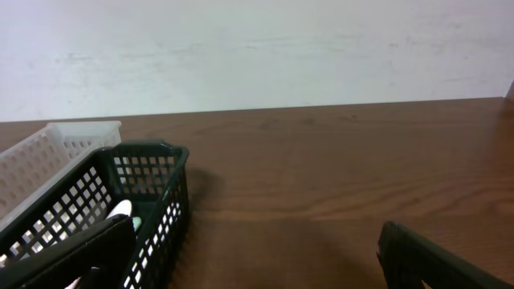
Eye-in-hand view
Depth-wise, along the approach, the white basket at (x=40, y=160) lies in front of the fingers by 25.0 cm.
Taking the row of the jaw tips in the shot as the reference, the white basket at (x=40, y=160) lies above it.
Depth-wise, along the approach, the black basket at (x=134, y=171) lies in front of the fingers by 21.8 cm.
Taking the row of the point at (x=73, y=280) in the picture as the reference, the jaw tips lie above it.
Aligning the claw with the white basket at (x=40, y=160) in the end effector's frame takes 30.6 cm to the left and 10.3 cm down.
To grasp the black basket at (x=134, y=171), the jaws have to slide left.
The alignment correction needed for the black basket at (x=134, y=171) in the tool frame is 15.7 cm to the left and 10.2 cm down.
